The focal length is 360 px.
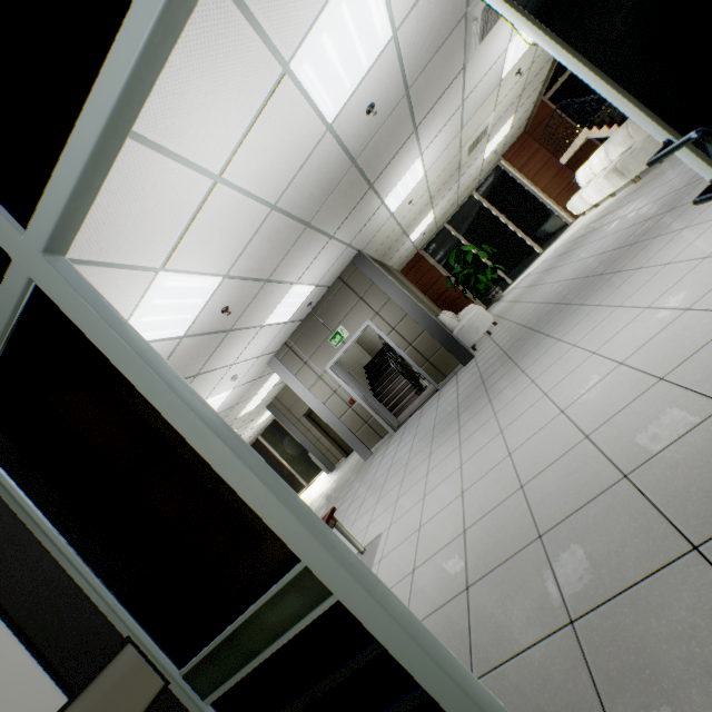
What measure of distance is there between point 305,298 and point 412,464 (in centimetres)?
398

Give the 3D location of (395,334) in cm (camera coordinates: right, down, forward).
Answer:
(85, -47, 768)

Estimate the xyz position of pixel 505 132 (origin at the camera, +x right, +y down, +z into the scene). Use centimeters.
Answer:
(421, -628, 1002)

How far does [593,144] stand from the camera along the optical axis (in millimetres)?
11352

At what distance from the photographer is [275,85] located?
279cm

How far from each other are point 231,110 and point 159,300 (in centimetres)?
194

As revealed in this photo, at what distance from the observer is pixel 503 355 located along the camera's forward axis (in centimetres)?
540

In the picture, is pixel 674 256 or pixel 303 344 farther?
pixel 303 344

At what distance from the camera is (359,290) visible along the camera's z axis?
774cm

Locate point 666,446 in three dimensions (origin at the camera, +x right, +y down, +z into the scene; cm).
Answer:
(139, 41, 159)

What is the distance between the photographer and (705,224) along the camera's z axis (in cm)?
312

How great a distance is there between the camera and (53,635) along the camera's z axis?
3.15 ft

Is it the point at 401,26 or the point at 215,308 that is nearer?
the point at 401,26

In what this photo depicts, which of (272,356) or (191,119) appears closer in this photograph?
(191,119)

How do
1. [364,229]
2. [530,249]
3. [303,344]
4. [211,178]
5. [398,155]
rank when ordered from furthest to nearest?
[530,249], [303,344], [364,229], [398,155], [211,178]

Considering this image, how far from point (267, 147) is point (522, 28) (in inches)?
94.8

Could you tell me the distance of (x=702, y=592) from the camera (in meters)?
1.07

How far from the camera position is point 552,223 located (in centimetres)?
1213

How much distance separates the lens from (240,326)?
5.73m

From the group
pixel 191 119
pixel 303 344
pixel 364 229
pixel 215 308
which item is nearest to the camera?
pixel 191 119

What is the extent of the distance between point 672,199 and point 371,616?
6046 millimetres

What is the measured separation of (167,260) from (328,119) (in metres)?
2.12

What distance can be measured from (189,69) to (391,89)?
2.66m
